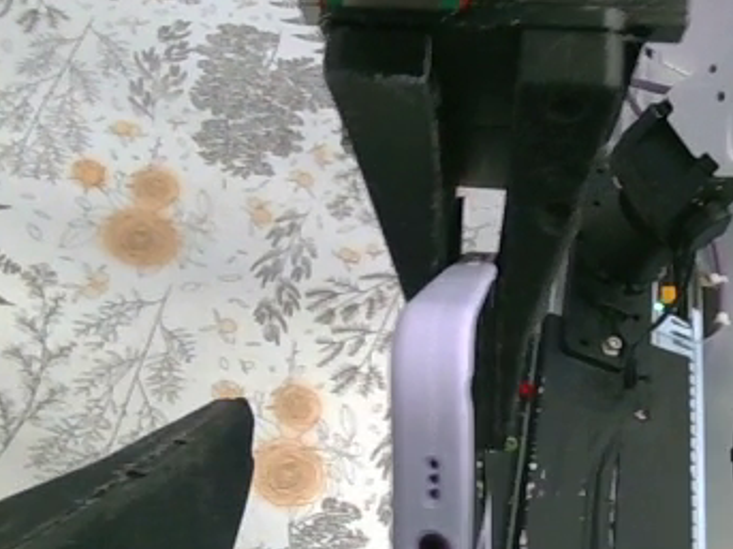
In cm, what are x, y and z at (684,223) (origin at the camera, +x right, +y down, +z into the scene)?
(21.0, -3.5, 53.0)

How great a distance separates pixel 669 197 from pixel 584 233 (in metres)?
0.101

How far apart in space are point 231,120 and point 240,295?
5.76 inches

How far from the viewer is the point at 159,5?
25.80 inches

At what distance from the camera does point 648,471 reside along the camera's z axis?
53.1cm

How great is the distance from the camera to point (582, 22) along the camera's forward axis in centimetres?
15.9

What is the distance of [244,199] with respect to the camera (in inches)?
22.51

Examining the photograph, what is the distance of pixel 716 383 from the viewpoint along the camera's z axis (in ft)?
1.951

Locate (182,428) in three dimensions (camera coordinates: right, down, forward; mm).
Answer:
(-27, 23, 131)

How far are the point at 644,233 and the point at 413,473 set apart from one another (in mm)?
490

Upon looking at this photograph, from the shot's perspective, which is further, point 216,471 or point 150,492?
point 216,471

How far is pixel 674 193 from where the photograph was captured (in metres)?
0.514

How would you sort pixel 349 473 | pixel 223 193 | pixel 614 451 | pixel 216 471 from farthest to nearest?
pixel 223 193 > pixel 614 451 > pixel 349 473 > pixel 216 471

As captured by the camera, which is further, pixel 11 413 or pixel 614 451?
pixel 614 451

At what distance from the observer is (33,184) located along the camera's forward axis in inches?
21.00

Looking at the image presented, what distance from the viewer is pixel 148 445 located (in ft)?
0.402

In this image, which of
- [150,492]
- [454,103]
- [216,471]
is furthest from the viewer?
[454,103]

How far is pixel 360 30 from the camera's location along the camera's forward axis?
6.67 inches

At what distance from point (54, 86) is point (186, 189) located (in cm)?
11.1

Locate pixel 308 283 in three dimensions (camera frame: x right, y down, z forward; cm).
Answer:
(-3.5, 0.6, 54.8)

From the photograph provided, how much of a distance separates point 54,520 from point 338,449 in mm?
398

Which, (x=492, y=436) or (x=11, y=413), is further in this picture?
(x=11, y=413)

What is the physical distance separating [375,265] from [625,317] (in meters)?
0.188
